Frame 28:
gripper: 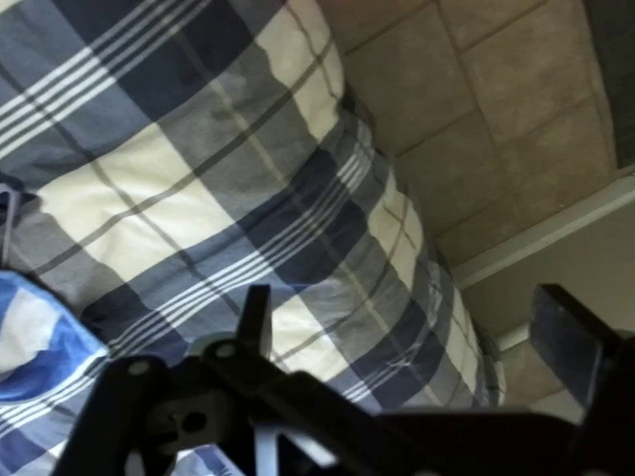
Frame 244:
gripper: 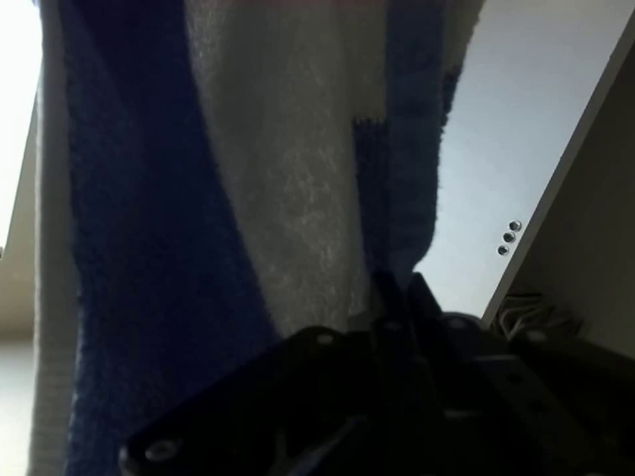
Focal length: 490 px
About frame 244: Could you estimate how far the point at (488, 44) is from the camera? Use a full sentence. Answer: From the lens, the point at (488, 44) is about 107 cm away.
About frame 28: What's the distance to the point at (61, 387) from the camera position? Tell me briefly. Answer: The depth of the point at (61, 387) is 61 cm.
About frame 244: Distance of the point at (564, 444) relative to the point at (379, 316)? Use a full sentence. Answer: The actual distance between the point at (379, 316) and the point at (564, 444) is close to 6 cm.
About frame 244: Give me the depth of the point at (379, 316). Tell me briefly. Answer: The depth of the point at (379, 316) is 14 cm.
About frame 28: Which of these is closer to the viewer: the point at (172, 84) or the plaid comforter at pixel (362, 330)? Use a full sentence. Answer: Of the point at (172, 84) and the plaid comforter at pixel (362, 330), the one in front from the camera's view is the point at (172, 84).
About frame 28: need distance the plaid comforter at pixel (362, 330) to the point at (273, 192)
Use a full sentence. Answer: The actual distance between the plaid comforter at pixel (362, 330) and the point at (273, 192) is close to 26 cm.
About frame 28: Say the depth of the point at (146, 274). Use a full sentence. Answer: From the lens, the point at (146, 274) is about 58 cm away.
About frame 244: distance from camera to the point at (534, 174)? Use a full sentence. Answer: The camera is separated from the point at (534, 174) by 98 cm.
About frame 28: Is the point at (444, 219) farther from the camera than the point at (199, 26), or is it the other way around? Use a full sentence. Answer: Between the point at (199, 26) and the point at (444, 219), the one that lies farther from the camera is the point at (444, 219).
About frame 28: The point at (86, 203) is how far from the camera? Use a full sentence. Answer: From where the picture was taken, the point at (86, 203) is about 52 cm away.
